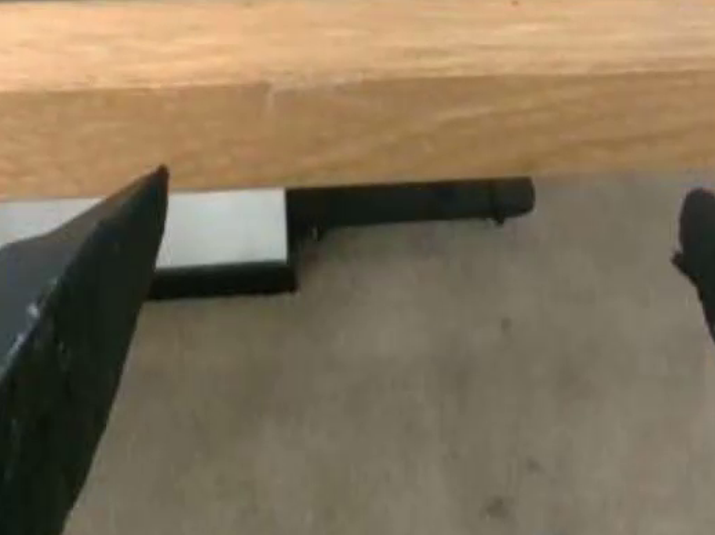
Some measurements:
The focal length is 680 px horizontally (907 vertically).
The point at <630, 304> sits 115.0 cm from the camera.
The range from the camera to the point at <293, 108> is 13.4 cm.
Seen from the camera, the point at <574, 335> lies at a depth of 110.9 cm.
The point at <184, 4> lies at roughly 14.3 cm from the camera.
